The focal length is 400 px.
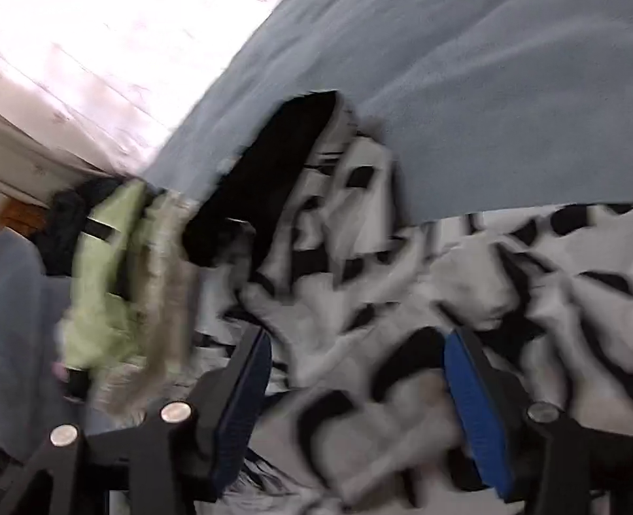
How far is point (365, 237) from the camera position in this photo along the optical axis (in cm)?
30.7

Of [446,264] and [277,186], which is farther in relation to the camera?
[277,186]

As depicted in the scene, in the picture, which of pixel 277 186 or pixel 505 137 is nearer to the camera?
pixel 505 137

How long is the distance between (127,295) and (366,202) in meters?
0.332

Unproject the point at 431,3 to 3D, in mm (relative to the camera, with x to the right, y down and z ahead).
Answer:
(125, -286, 371)

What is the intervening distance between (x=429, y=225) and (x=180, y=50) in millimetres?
1151

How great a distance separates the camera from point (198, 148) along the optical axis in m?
0.849

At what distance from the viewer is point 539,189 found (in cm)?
20.6

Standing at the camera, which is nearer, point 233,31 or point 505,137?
point 505,137

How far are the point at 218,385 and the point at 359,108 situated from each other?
1.188 feet

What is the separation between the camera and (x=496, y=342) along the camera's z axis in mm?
191

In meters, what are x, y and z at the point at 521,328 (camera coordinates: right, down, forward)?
(0.104, 0.038, 0.184)

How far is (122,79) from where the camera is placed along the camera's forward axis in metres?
1.134

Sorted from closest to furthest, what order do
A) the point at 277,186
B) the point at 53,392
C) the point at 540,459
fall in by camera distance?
the point at 540,459 < the point at 277,186 < the point at 53,392

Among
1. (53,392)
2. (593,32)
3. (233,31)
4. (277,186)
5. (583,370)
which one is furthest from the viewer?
(233,31)

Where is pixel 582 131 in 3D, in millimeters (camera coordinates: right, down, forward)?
(159, -74, 191)

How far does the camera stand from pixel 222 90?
0.946m

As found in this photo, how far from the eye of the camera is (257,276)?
356mm

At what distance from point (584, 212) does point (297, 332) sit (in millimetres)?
232

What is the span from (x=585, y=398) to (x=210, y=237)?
1.169 ft

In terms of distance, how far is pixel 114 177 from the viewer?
1.383m

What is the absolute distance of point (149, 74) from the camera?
1.132m

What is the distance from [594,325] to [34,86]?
1611 millimetres
